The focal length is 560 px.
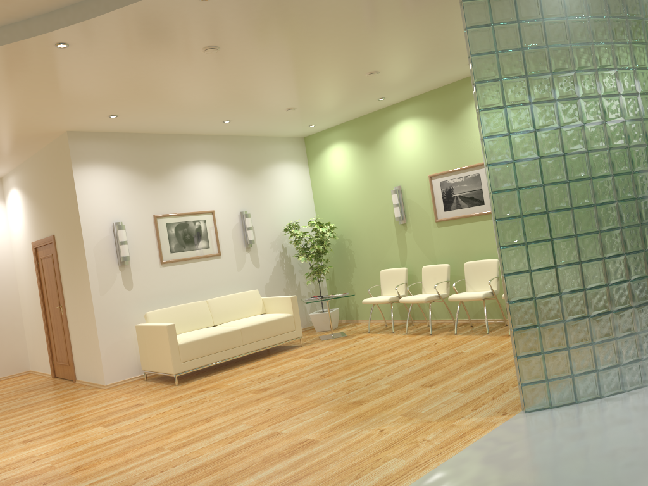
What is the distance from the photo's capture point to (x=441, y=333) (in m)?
7.47

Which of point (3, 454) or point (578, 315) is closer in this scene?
point (578, 315)

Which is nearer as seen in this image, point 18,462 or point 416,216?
point 18,462

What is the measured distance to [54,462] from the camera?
4529mm

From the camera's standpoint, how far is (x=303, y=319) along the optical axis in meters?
9.56

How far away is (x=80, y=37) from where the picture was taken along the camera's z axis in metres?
4.49

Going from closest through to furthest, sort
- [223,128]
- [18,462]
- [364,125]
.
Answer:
[18,462] < [223,128] < [364,125]

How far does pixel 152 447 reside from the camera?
4.55 metres

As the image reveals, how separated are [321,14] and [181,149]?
4.15 m

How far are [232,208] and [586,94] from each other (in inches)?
228

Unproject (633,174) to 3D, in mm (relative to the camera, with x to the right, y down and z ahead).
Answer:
(2353, -522, 4264)

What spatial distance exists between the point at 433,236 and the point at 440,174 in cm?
91

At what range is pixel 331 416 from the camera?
4.65 metres

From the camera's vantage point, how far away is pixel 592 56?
4191mm

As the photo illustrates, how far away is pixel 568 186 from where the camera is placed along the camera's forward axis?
4093mm

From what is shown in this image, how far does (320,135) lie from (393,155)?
1651 mm

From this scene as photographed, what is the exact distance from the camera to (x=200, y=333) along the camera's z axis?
7.19 meters

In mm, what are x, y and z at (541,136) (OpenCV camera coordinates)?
(1577, -774, 4071)

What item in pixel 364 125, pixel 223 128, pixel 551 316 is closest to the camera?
pixel 551 316

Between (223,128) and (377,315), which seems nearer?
(223,128)

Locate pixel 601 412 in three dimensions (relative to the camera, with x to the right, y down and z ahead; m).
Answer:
(1.88, 1.15, 3.81)

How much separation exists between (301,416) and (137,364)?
11.8ft

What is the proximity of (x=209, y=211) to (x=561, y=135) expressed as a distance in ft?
18.4
